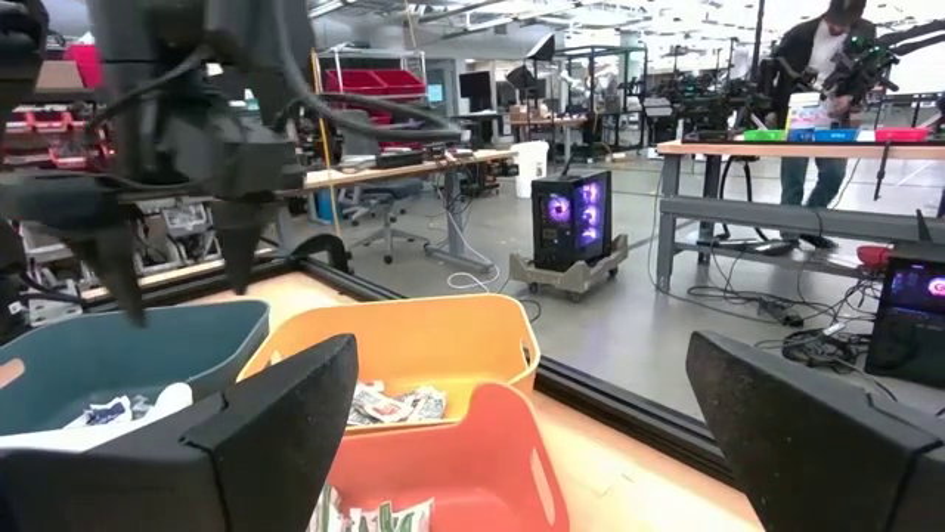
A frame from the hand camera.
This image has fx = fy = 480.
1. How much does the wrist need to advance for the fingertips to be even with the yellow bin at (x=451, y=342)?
29.6 cm ahead.
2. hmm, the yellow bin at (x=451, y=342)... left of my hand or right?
It's left for the yellow bin at (x=451, y=342).
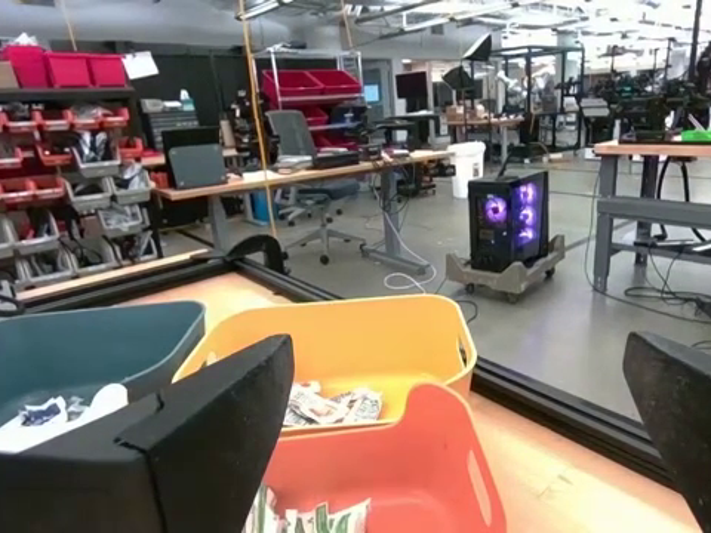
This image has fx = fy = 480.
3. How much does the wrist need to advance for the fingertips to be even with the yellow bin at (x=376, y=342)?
29.5 cm ahead.
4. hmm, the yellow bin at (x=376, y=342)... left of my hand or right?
It's left for the yellow bin at (x=376, y=342).
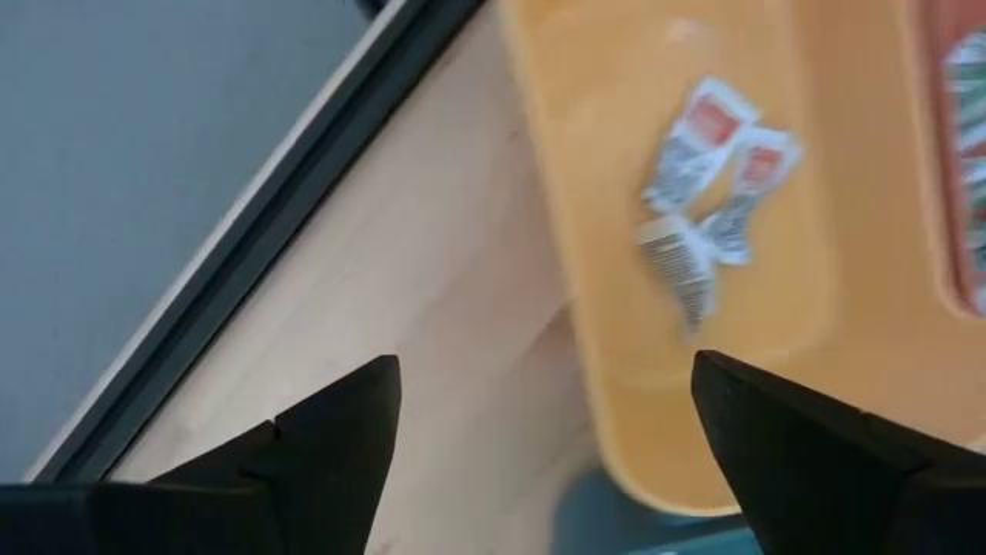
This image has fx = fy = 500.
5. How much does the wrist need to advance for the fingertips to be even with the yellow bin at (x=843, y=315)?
10.8 cm ahead.
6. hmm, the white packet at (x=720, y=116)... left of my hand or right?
It's right for the white packet at (x=720, y=116).
